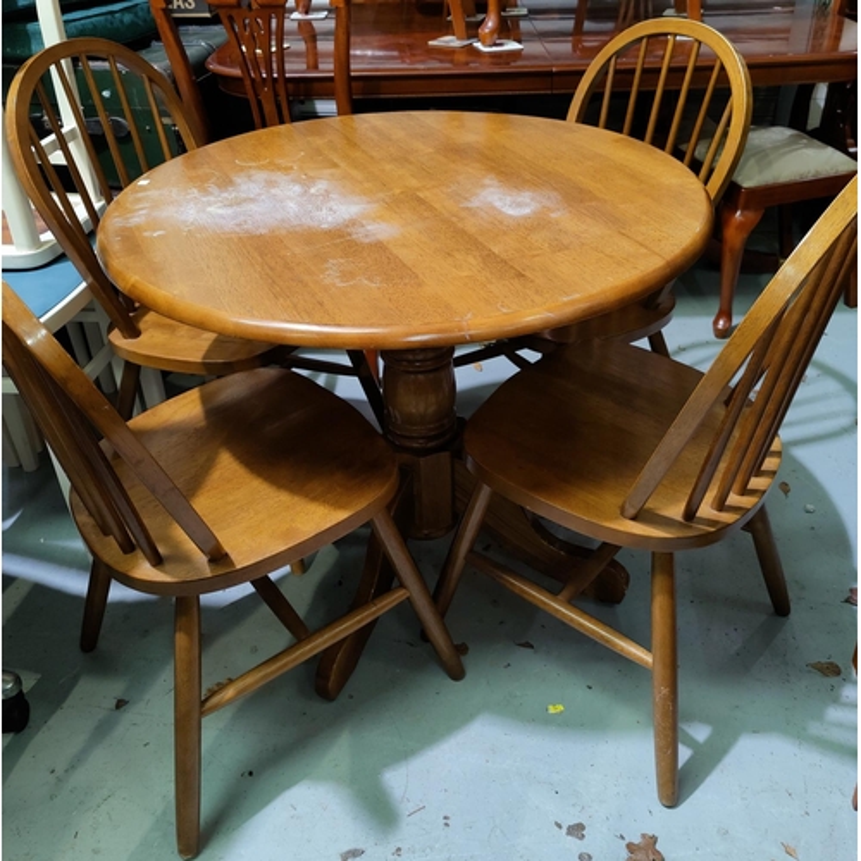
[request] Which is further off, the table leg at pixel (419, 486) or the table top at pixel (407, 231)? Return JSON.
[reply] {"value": "table leg"}
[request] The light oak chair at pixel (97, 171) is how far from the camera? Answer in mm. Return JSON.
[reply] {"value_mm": 2256}
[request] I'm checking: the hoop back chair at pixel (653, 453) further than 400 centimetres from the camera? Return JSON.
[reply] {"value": false}
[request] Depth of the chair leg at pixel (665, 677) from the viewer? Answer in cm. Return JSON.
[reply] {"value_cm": 175.5}
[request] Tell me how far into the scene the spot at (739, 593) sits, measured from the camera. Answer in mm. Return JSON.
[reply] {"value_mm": 2135}
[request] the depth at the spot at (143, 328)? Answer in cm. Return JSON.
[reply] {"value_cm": 217.5}
